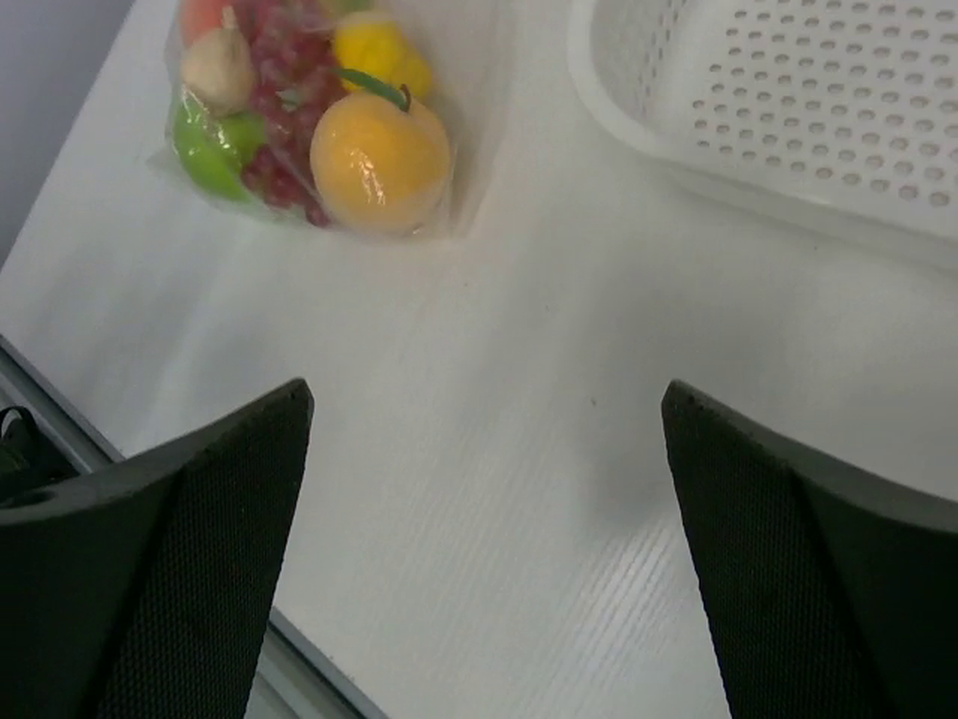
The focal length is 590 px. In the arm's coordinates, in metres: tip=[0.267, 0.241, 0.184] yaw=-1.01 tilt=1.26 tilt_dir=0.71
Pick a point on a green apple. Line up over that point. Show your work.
Green apple: at (214, 149)
Going straight down, the gripper lands at: (624, 498)
Offset right in the picture ≈ -0.214 m
Offset up in the picture ≈ 0.211 m
Picture right, in the arm's axes = (cos(yaw), sin(yaw)) = (cos(-1.01), sin(-1.01)) = (0.532, -0.847)
Picture up, in the arm's axes = (-sin(yaw), cos(yaw)) = (0.847, 0.532)
Move = offset right × picture right + offset up × picture up = -0.214 × (0.532, -0.847) + 0.211 × (0.847, 0.532) = (0.065, 0.294) m
Goal = tip + move = (0.267, 0.241) + (0.065, 0.294) = (0.332, 0.535) m
Distance to move = √(0.065² + 0.294²) = 0.301 m
Already lined up (within 0.02 m)? 0.301 ≥ 0.02, so no
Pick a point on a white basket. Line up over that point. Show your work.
White basket: at (776, 104)
Going straight down, the gripper lands at: (624, 498)
Offset right in the picture ≈ 0.098 m
Offset up in the picture ≈ 0.190 m
Picture right, in the arm's axes = (cos(yaw), sin(yaw)) = (cos(-1.01), sin(-1.01)) = (0.532, -0.847)
Picture up, in the arm's axes = (-sin(yaw), cos(yaw)) = (0.847, 0.532)
Move = offset right × picture right + offset up × picture up = 0.098 × (0.532, -0.847) + 0.190 × (0.847, 0.532) = (0.213, 0.018) m
Goal = tip + move = (0.267, 0.241) + (0.213, 0.018) = (0.480, 0.259) m
Distance to move = √(0.213² + 0.018²) = 0.214 m
Already lined up (within 0.02 m)? 0.214 ≥ 0.02, so no
